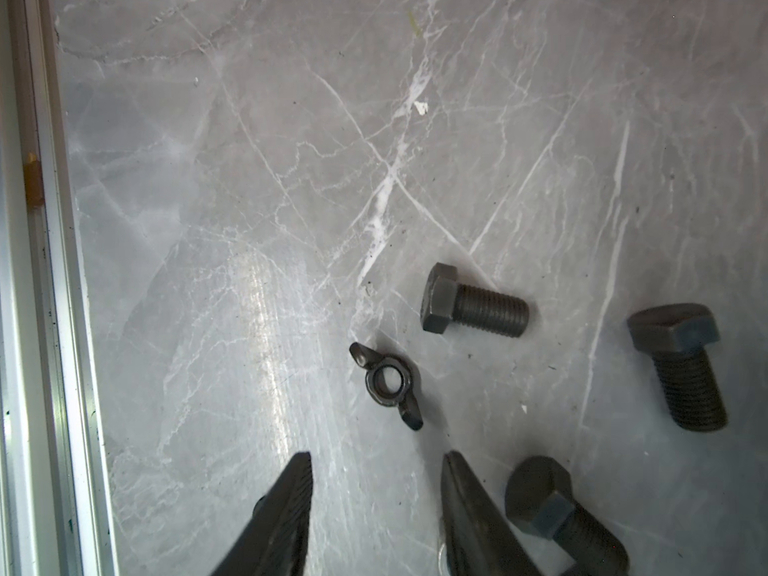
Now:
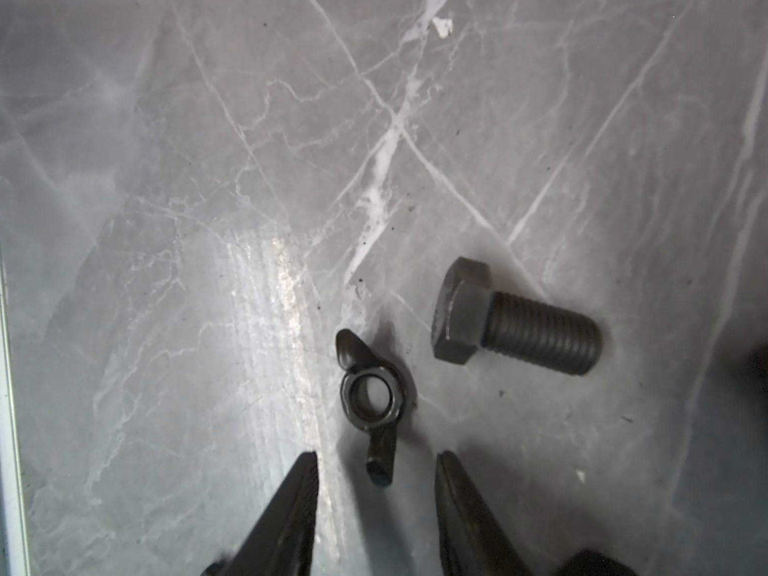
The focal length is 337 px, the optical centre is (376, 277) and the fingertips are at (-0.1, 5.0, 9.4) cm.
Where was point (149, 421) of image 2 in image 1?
[210, 394]
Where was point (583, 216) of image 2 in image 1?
[518, 234]
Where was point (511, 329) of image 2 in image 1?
[471, 307]
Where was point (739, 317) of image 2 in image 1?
[617, 296]
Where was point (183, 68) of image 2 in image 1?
[232, 132]
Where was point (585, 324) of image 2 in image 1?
[519, 303]
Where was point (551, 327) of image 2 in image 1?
[496, 305]
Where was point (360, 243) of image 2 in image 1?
[368, 256]
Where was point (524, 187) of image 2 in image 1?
[479, 215]
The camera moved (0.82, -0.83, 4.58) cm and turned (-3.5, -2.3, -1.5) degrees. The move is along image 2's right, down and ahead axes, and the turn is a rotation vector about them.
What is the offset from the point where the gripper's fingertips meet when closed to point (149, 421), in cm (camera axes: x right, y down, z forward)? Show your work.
In image 1: (210, 394)
Lens distortion: small
Corrected for the turn = (210, 394) rotated by (3.5, 2.3, 1.5) degrees = (227, 365)
Shift in x = 227 - 149 = 78 px
Pixels from centre = 227 - 376 = -149 px
Depth = (focal length * move right - pixels from centre * move ahead) / shift = (337 * 0.82 - (-149) * 4.58) / 78 = (276.34 - (-682.42)) / 78 = 958.76 / 78 = 12.3 cm
Right of the camera: about -8.3 cm
Down from the camera: about 4.9 cm
From the fingertips = (right, down, depth) - fingertips = (-8.3, 4.9, 12.3) - (-0.1, 5.0, 9.4) = (-8.2, -0.1, 2.9) cm
Would the fingertips close on that exact spot? no
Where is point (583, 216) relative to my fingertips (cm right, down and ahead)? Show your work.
In image 1: (518, 234)
Lens distortion: small
Corrected for the turn = (518, 234) rotated by (3.5, 2.3, 1.5) degrees = (537, 216)
Shift in x = 537 - 583 = -46 px
Pixels from centre = 537 - 376 = 161 px
Depth = (focal length * move right - pixels from centre * move ahead) / shift = (337 * 0.82 - 161 * 4.58) / (-46) = (276.34 - 737.38) / (-46) = -461.04 / (-46) = 10.0 cm
Right of the camera = (x - centre x) * depth / focal length = (583 - 376) * 10.0 / 337 = 6.1 cm
Down from the camera = (y - centre y) * depth / focal length = (216 - 277) * 10.0 / 337 = -1.8 cm
From the fingertips = (right, down, depth) - fingertips = (6.1, -1.8, 10.0) - (-0.1, 5.0, 9.4) = (6.2, -6.8, 0.6) cm
Would the fingertips close on that exact spot? no
